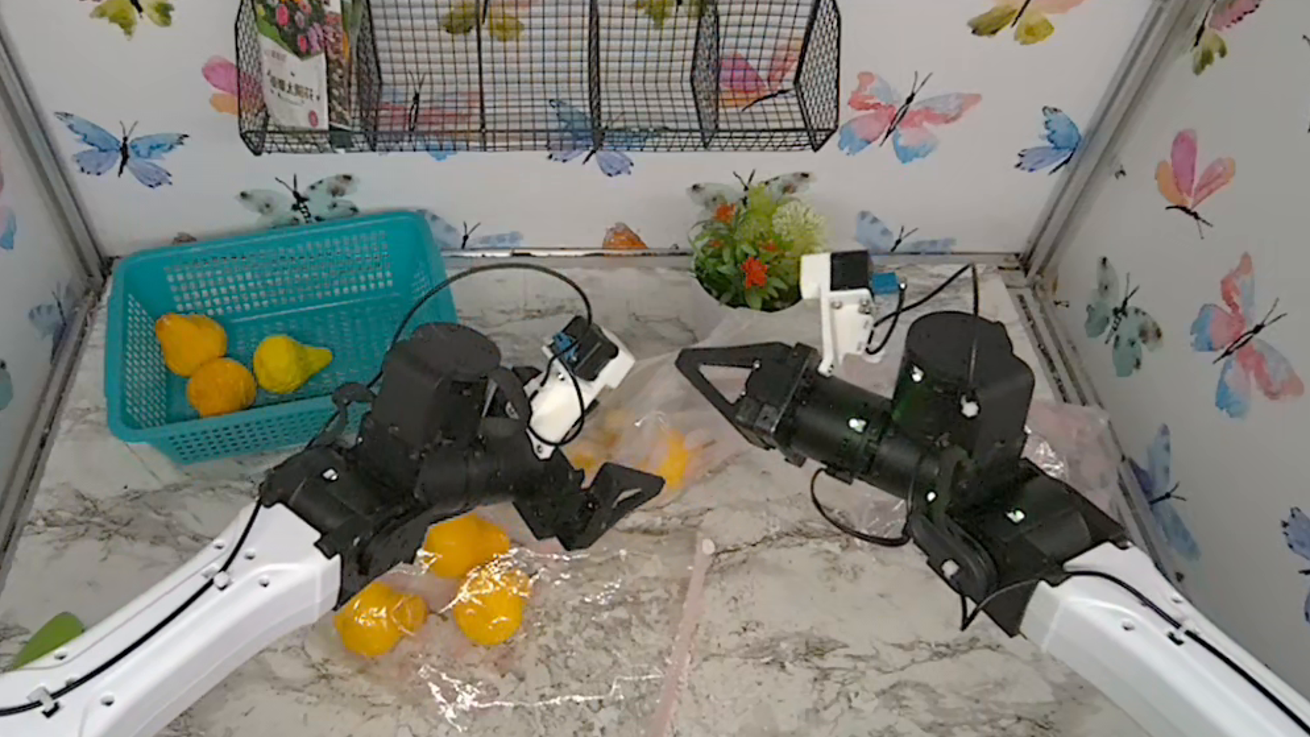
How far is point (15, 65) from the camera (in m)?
1.038
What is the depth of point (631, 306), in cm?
119.2
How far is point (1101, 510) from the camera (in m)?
0.553
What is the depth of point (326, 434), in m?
0.627
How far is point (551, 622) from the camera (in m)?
0.936
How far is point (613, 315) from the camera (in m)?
1.181
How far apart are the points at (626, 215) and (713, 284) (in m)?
0.200
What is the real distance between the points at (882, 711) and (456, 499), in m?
0.493
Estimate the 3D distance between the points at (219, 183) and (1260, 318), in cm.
108.3
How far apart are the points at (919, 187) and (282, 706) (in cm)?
90.6
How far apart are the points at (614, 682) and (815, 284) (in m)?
0.424
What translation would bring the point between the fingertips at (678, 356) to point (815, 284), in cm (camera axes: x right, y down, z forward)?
8.6, -4.9, -4.4
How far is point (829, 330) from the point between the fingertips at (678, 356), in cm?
10.9
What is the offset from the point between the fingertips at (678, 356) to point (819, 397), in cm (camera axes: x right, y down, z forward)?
7.8, 2.6, -7.7
